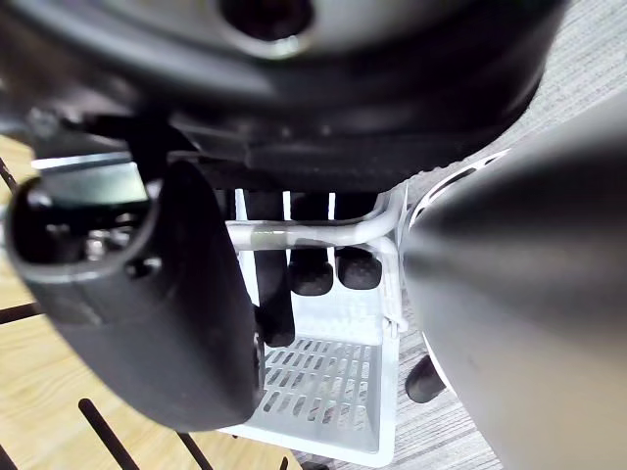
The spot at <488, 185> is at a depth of 79 millimeters.
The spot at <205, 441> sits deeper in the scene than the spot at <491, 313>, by 379 millimeters.
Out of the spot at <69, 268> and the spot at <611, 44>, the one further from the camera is the spot at <611, 44>.
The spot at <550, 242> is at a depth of 64 millimeters.
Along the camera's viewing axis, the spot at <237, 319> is 84 millimeters out.
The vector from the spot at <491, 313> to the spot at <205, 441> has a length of 522 millimeters.
